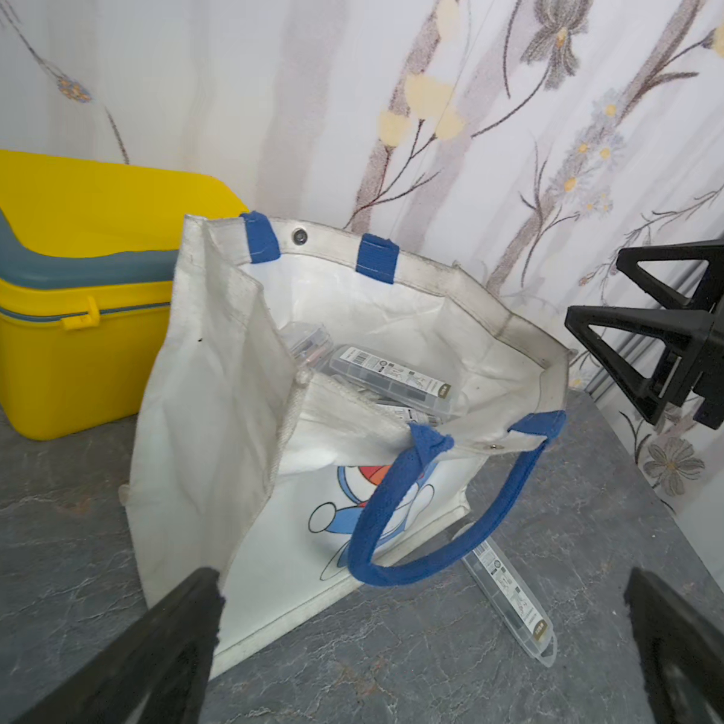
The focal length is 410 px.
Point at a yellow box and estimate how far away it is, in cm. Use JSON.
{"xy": [61, 232], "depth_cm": 26.6}
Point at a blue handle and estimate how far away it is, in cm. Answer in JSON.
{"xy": [543, 423], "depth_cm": 30.4}
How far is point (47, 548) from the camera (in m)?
0.271
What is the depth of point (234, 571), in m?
0.252
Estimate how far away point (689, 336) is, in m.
0.201
